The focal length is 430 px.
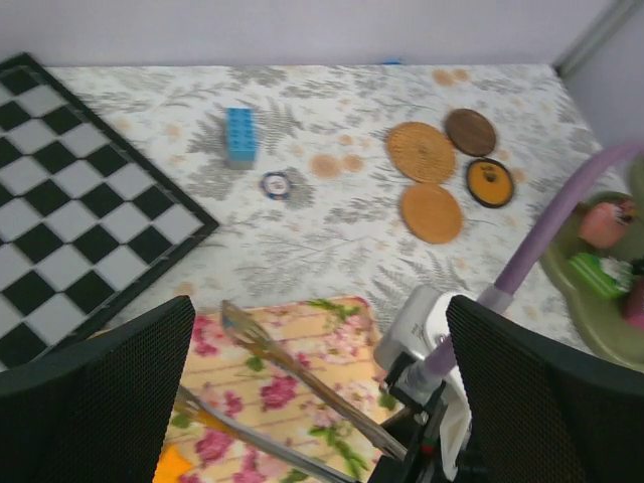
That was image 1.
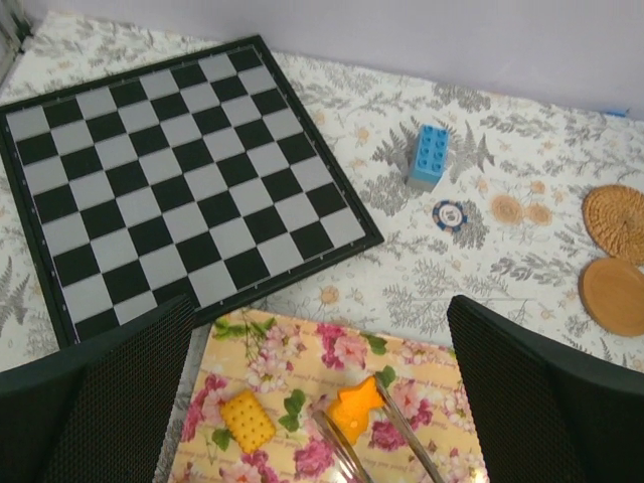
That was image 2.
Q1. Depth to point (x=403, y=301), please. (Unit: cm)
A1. 44.6 centimeters

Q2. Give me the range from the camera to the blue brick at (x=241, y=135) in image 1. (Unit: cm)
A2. 50.7 centimeters

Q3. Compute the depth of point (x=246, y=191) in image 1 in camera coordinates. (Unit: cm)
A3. 52.0 centimeters

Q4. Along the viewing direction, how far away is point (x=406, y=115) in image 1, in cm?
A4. 64.3 centimeters

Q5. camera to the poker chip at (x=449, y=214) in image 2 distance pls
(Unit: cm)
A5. 49.3 centimeters

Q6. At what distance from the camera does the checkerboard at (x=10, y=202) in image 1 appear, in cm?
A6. 42.7 centimeters

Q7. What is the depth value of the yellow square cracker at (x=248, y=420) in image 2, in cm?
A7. 37.4 centimeters

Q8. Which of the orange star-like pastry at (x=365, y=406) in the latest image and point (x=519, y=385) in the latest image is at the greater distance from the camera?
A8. the orange star-like pastry at (x=365, y=406) in the latest image

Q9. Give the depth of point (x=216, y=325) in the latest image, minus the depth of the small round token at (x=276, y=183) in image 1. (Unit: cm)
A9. -12.5 centimeters

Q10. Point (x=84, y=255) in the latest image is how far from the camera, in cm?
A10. 41.1 centimeters

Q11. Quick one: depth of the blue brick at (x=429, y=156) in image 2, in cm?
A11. 47.7 centimeters

